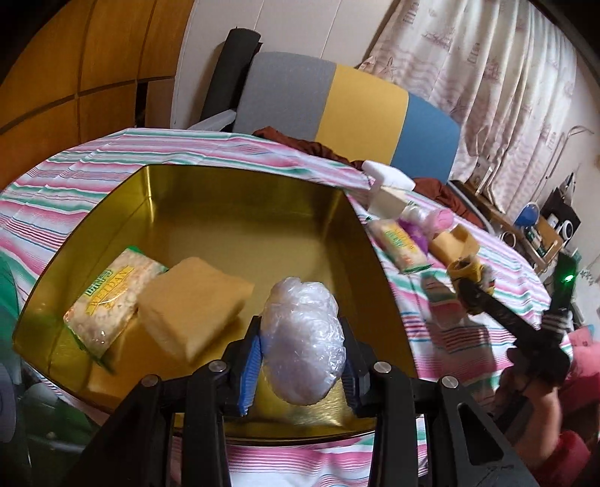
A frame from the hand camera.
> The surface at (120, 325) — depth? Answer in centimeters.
13.0 cm
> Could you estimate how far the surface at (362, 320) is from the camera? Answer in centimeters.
20.0 cm
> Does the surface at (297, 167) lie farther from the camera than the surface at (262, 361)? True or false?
True
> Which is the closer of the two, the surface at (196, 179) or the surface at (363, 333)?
The surface at (363, 333)
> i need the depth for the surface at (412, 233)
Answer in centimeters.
31.5 cm
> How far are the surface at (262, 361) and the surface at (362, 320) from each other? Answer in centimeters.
12.2 cm
